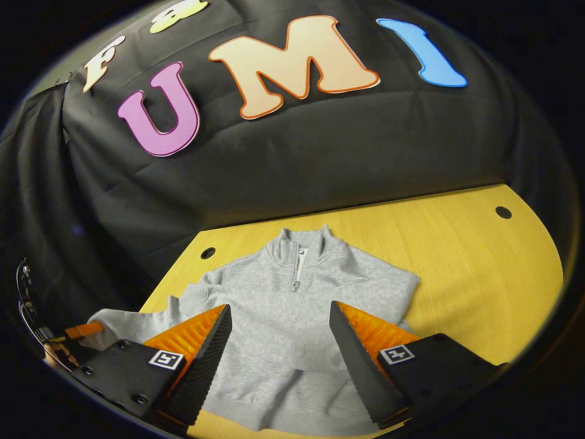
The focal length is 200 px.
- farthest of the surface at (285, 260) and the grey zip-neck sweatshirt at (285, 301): the surface at (285, 260)
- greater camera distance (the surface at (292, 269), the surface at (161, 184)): the surface at (161, 184)
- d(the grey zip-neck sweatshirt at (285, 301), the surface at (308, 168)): 36.9 cm
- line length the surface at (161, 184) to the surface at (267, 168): 35.5 cm
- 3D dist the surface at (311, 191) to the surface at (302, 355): 44.5 cm
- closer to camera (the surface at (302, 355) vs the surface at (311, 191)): the surface at (302, 355)
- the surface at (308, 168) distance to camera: 50.8 cm
